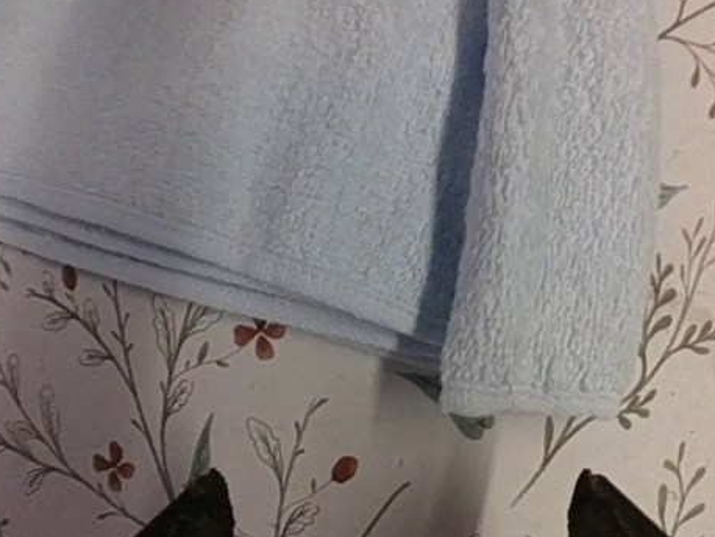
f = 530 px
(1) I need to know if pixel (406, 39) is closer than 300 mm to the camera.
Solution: yes
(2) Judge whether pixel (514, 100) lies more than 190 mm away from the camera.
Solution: no
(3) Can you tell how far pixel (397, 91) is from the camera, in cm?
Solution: 13.3 cm
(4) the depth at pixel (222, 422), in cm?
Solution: 13.7 cm
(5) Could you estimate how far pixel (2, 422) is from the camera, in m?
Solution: 0.145 m
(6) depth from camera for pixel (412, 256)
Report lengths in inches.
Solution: 5.1 in
